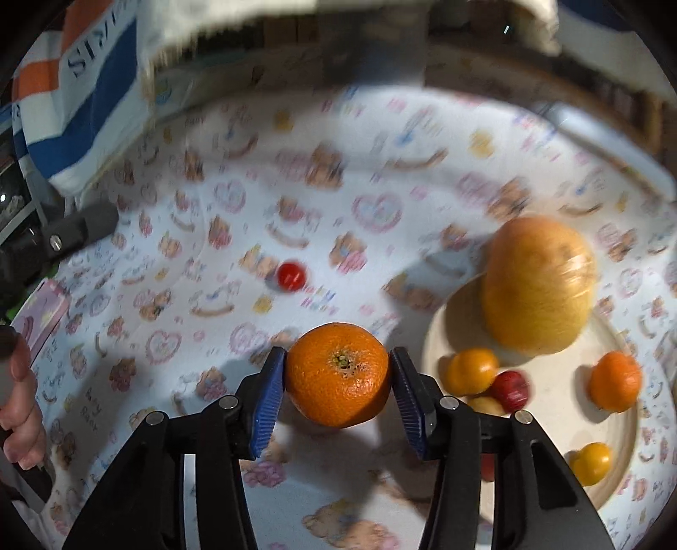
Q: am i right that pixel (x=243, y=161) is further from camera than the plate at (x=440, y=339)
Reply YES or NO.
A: YES
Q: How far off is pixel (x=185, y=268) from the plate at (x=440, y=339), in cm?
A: The distance is about 23.7 cm.
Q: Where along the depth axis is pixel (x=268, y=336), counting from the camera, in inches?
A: I'd estimate 6.8 in.
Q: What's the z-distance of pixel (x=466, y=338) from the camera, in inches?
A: Roughly 6.0 in.
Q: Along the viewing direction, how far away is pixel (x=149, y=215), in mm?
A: Its depth is about 248 mm.
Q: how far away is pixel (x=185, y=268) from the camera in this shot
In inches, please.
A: 9.1 in from the camera.
